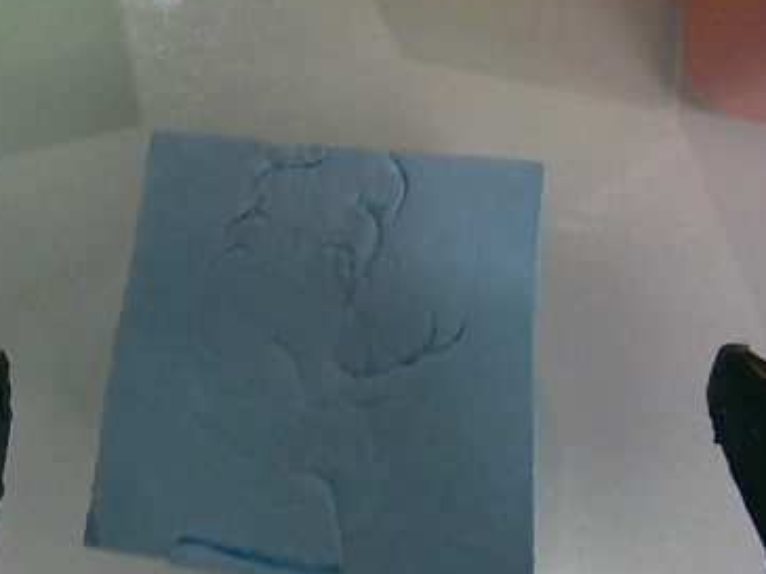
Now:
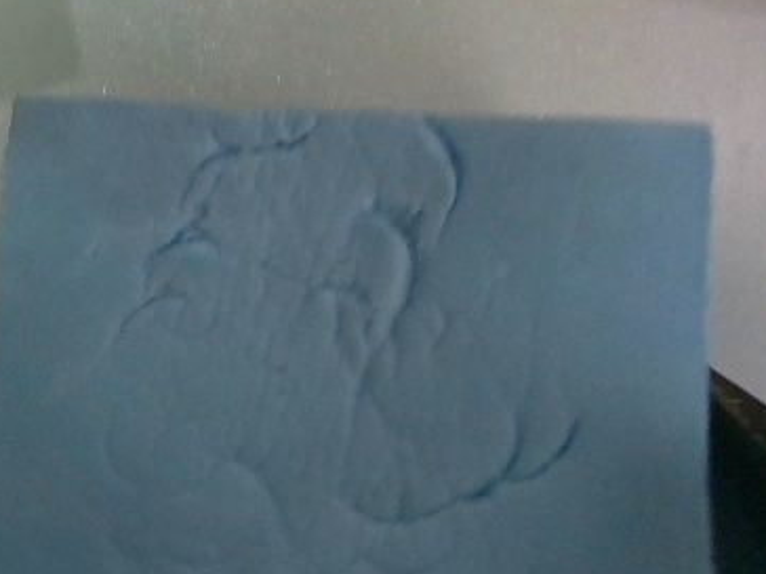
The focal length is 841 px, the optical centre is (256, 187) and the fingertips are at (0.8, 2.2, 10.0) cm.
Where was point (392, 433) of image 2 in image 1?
[363, 327]
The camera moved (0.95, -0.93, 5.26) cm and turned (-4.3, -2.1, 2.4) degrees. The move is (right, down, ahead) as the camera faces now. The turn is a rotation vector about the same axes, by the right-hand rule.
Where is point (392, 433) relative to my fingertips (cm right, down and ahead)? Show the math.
In image 1: (363, 327)
Lens distortion: small
Corrected for the turn = (363, 327) rotated by (4.3, 2.1, -2.4) degrees = (398, 258)
Shift in y = 258 − 433 = -175 px
Pixels from centre = 258 − 187 = 71 px
Depth = (focal length × move down − pixels from centre × move ahead) ÷ shift = (841 × (-0.93) − 71 × 5.26) ÷ (-175) = (-782.13 − 373.46) ÷ (-175) = -1155.59 ÷ (-175) = 6.6 cm
Right of the camera = (x − centre x) × depth ÷ focal length = (392 − 256) × 6.6 ÷ 841 = 1.1 cm
Down from the camera = (y − centre y) × depth ÷ focal length = (433 − 187) × 6.6 ÷ 841 = 1.9 cm
Offset = (right, down, depth) − fingertips = (1.1, 1.9, 6.6) − (0.8, 2.2, 10.0) = (0.3, -0.3, -3.4) cm
Would the fingertips close on that exact spot? no
